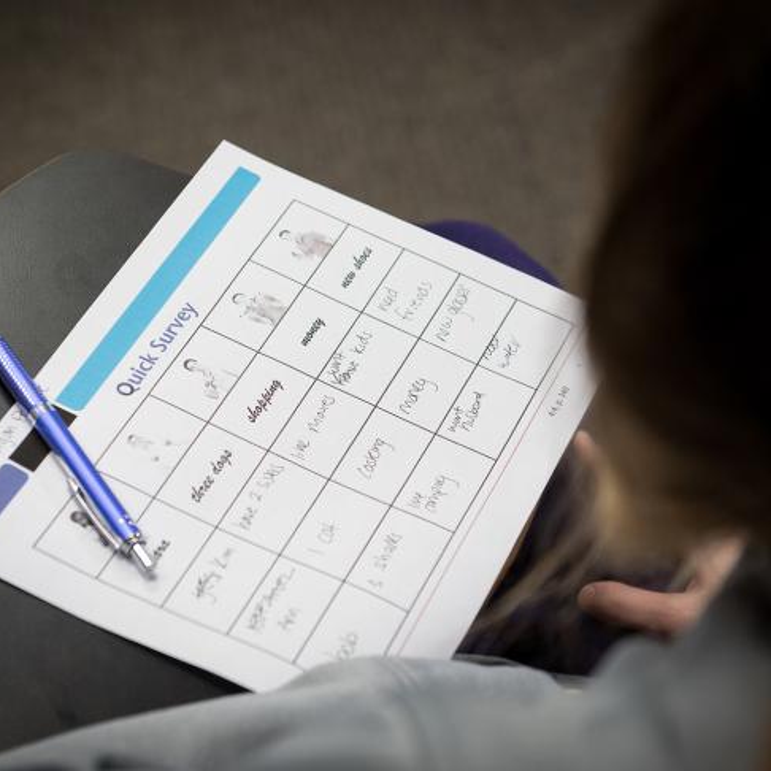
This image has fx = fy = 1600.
How far is the pencil clip seen at [94, 516] from the worksheet paper seen at [283, 433]? A rough figure will do. Reply in plain English.
Answer:
The distance from the pencil clip seen at [94, 516] to the worksheet paper seen at [283, 433] is 4 inches.
In this picture, how far from the camera is the blue mechanical pencil? A rough figure will do. Reply in plain English.
Answer:
From the lens, the blue mechanical pencil is about 28 inches away.
Guess how far the pencil clip is from the lens. A rough figure will do. Reply in plain English.
Answer:
As far as I can tell, the pencil clip is 28 inches from the camera.
